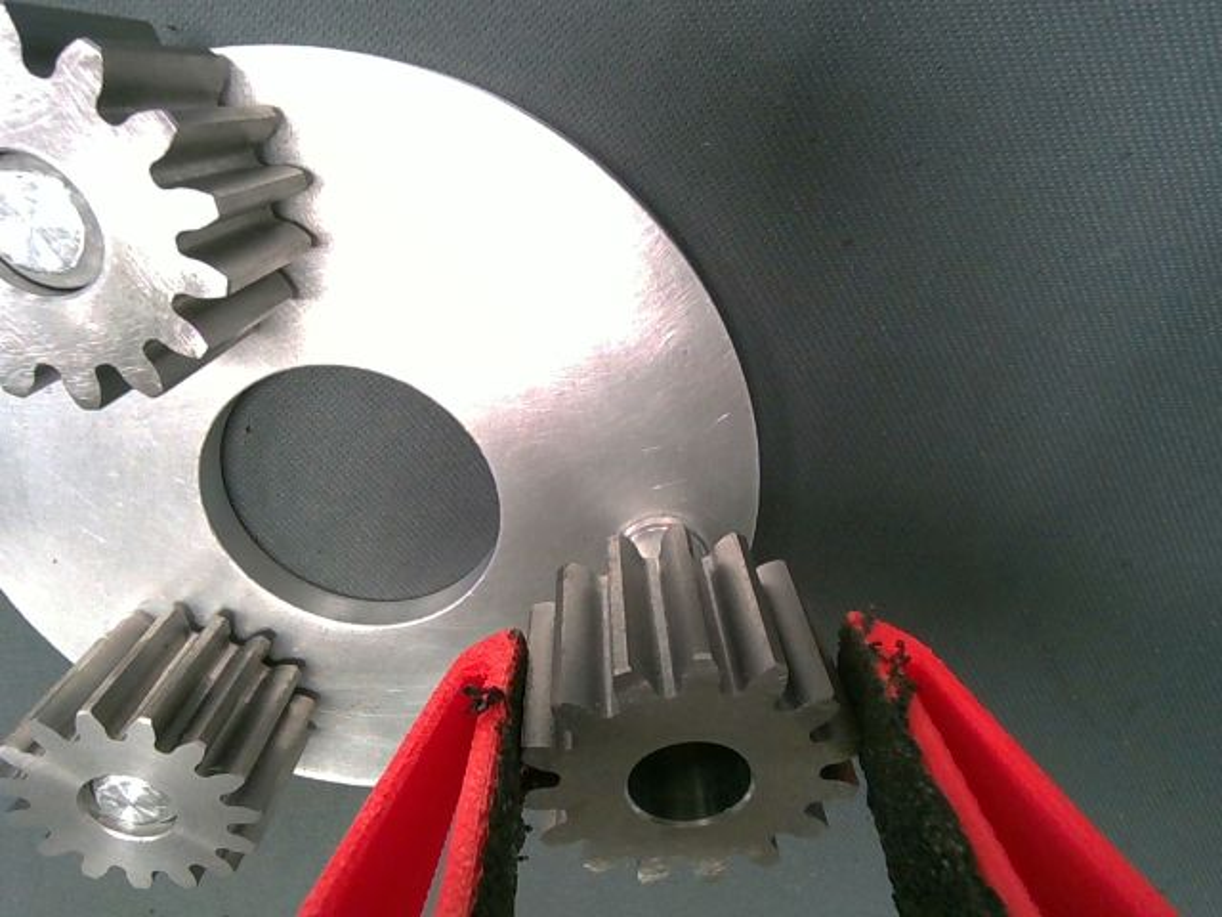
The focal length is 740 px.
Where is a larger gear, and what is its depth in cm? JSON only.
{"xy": [146, 247], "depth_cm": 7.9}
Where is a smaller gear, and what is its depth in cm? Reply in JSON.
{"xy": [149, 763], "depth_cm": 11.2}
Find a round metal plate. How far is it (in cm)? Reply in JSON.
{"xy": [485, 272], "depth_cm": 10.6}
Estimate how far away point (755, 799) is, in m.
0.089
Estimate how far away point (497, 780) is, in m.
0.071
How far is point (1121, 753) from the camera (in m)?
0.162
